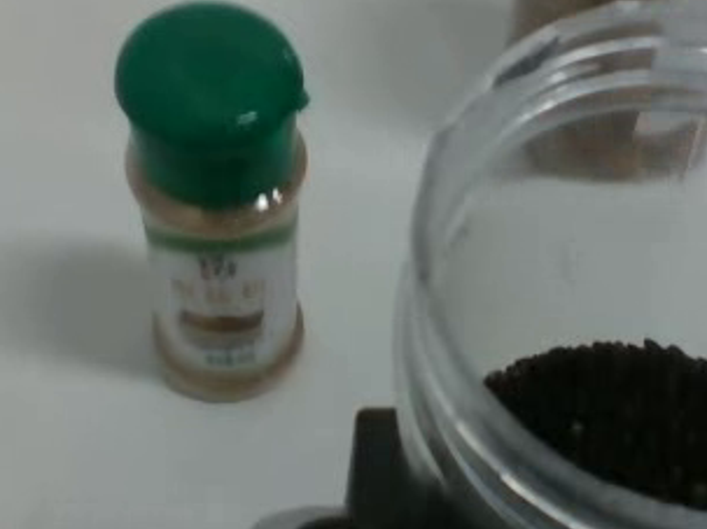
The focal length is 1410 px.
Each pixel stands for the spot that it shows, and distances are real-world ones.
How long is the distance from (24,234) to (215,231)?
0.102 m

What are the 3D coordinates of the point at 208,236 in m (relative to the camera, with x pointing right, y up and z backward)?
(-0.030, 0.006, -0.294)

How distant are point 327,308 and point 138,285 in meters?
0.049

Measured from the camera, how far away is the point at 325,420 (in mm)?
346

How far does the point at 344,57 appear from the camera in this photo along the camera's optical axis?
1.361ft

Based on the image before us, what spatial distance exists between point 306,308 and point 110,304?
0.050 m

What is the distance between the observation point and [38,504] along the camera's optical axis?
33.2 centimetres

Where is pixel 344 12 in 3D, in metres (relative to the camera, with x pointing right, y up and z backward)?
(-0.003, 0.075, -0.424)

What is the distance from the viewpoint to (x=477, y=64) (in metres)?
0.414

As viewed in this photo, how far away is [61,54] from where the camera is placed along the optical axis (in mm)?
412

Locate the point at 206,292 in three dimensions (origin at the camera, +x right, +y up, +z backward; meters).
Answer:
(-0.032, -0.006, -0.311)

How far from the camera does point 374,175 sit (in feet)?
1.280

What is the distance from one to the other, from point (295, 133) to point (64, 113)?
13.1cm

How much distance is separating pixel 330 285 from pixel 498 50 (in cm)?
9.7

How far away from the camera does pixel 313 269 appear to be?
0.372 meters

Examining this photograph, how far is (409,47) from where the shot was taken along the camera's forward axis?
417mm

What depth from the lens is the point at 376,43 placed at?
0.418m

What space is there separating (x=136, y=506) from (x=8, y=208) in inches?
3.77
